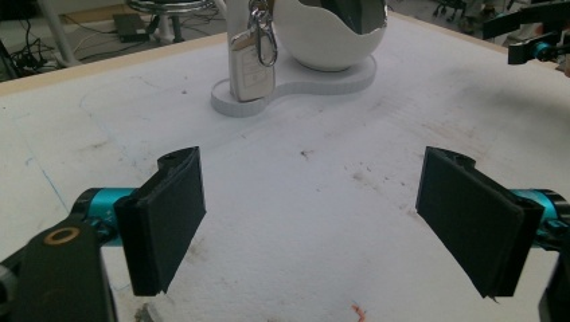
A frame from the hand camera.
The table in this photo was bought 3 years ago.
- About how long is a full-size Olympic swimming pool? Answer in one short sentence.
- An Olympic swimming pool is 50 metres long.
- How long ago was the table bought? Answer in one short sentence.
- The table was bought 3 years ago.
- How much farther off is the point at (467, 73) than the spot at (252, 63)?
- 15.6 cm
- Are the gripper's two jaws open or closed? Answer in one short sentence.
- The gripper's jaws are open.
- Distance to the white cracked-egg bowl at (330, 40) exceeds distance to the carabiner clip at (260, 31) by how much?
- 4.4 cm
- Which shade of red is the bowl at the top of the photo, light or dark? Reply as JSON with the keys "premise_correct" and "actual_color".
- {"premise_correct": false, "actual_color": "white"}
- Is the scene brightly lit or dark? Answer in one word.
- Bright
